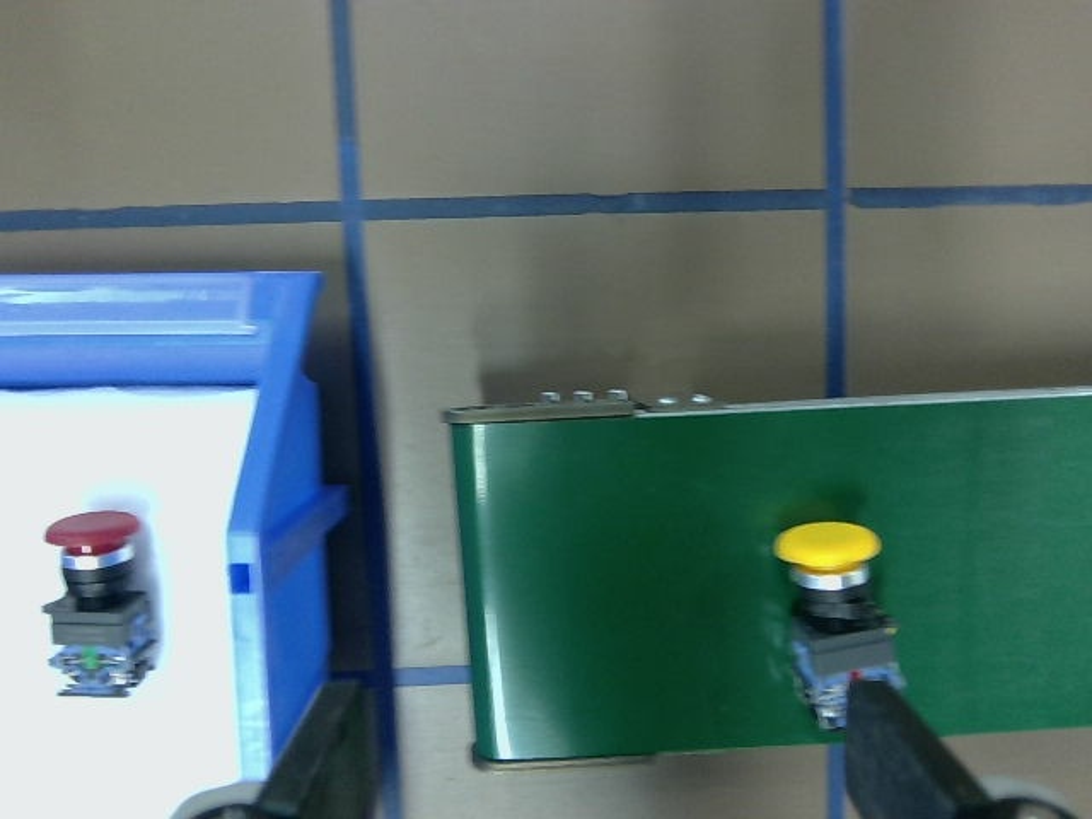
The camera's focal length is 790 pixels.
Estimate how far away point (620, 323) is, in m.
0.399
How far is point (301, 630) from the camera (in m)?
0.347
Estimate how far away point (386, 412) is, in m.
0.399
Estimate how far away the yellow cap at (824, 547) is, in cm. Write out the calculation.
Physical size ~ 4.2 cm
Opposite edges: (775, 547), (879, 547)
Apparent size = 879 - 775 = 104 px
Distance = focal length * physical size / apparent size = 790 * 4.2 / 104 = 31.9 cm
